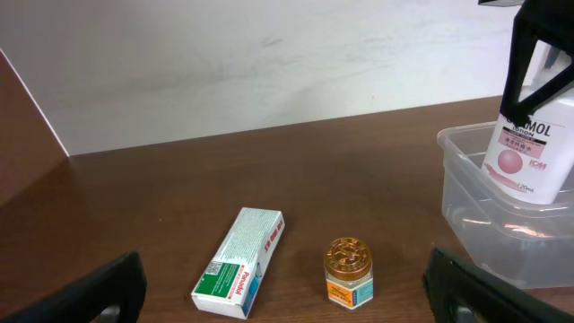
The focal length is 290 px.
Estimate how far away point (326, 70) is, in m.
0.572
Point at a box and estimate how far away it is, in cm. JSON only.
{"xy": [224, 292], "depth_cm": 25.1}
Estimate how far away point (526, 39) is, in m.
0.209
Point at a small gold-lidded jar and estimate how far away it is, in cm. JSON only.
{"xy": [347, 255], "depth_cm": 24.1}
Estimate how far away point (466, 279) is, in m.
0.074
